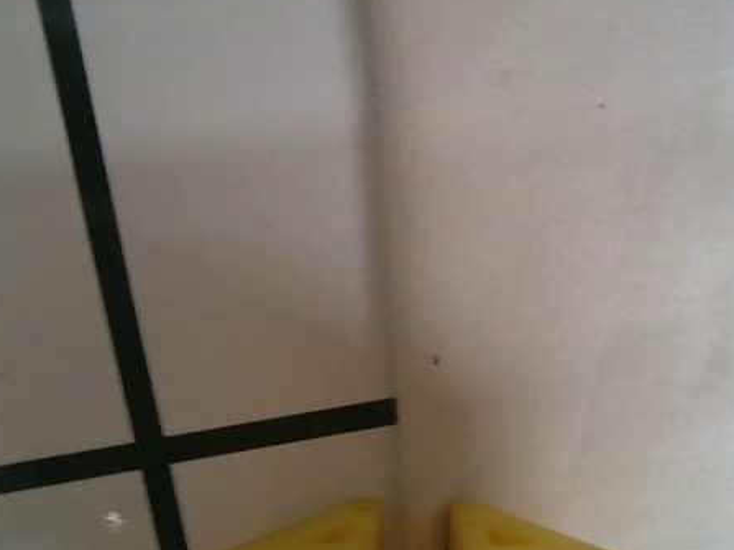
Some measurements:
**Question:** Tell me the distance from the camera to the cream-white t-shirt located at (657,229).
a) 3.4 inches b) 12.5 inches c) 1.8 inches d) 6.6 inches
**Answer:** a) 3.4 inches

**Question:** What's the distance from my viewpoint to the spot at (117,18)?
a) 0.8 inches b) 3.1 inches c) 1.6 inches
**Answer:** b) 3.1 inches

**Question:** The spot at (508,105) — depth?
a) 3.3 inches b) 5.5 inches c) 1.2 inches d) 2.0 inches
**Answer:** a) 3.3 inches

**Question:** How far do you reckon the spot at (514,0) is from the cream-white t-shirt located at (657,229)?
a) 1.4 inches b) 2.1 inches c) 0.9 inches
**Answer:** a) 1.4 inches

